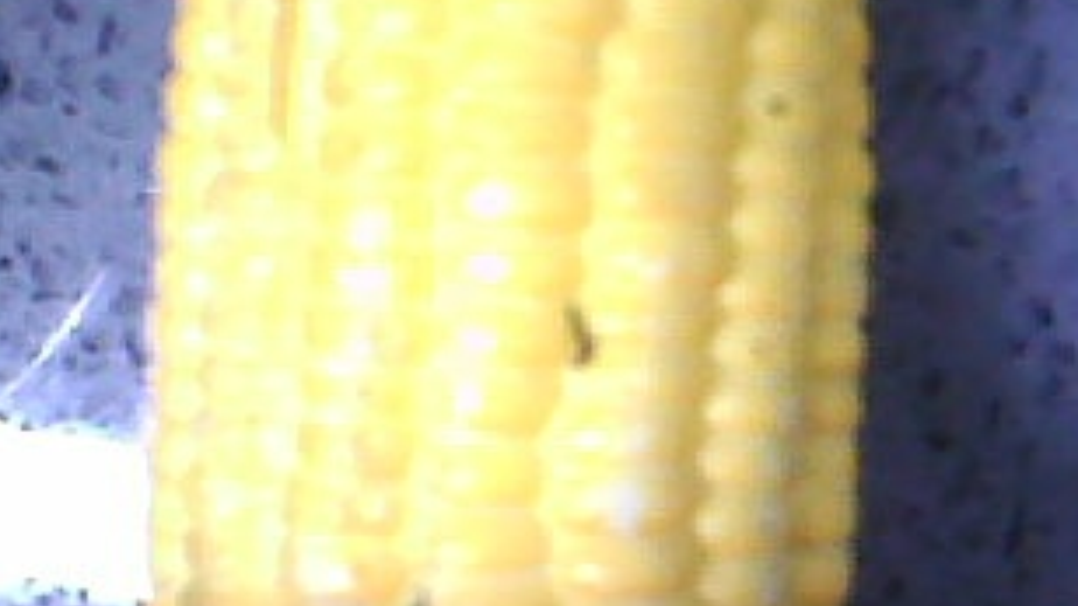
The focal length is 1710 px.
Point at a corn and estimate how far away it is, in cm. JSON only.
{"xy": [516, 155], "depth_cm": 8.8}
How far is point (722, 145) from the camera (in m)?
0.09
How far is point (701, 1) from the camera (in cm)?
9.0
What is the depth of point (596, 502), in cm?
8.8
